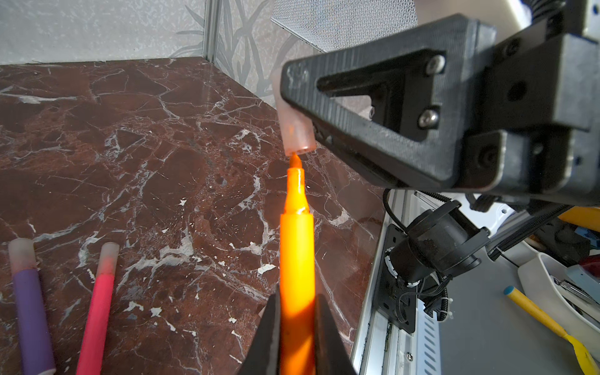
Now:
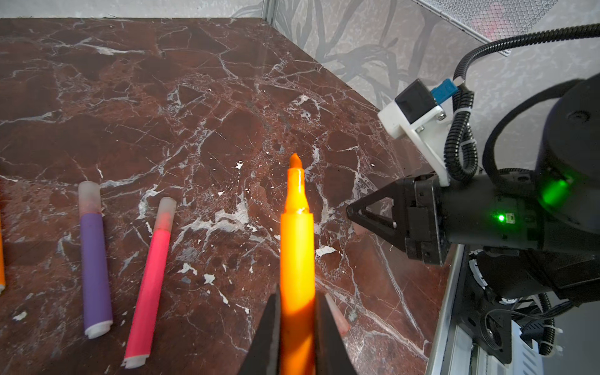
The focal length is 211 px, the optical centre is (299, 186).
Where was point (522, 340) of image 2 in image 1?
[425, 313]
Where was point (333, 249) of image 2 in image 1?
[273, 266]
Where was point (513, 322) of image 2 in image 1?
[418, 300]
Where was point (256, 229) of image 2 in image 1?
[200, 259]
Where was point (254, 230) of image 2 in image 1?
[199, 260]
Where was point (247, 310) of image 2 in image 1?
[194, 333]
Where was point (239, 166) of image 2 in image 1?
[183, 203]
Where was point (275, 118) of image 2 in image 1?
[217, 153]
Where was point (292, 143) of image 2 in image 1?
[234, 175]
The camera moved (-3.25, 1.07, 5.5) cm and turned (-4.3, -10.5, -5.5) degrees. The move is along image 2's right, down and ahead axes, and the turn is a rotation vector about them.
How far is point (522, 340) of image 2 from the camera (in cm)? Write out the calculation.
Same point in image 1: (425, 313)
Lens distortion: small, but non-square pixels can throw off triangulation
Estimated depth ≈ 27.6 cm
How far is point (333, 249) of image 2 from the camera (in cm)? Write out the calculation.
Same point in image 1: (273, 266)
Lens distortion: small
With the camera's turn undone = (273, 266) rotated by (4.3, 10.5, 5.5) degrees = (305, 247)
Parallax in x = 305 − 333 = -28 px
Pixels from centre = 305 − 299 = 6 px
Depth = (focal length × move right − pixels from centre × move ahead) ÷ parallax = (211 × (-3.25) − 6 × 5.5) ÷ (-28) = (-685.75 − 33) ÷ (-28) = -718.75 ÷ (-28) = 25.7 cm
